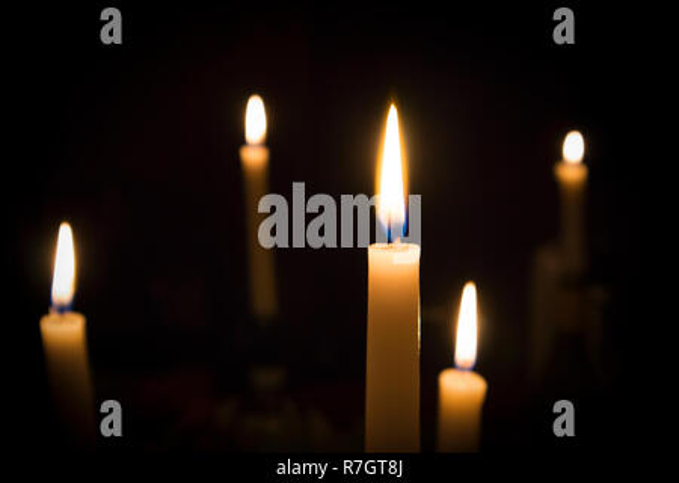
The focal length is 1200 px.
the candle flame at (391, 178) overall length: 57 millimetres
the lit candle at (393, 317) measured width: 20 millimetres
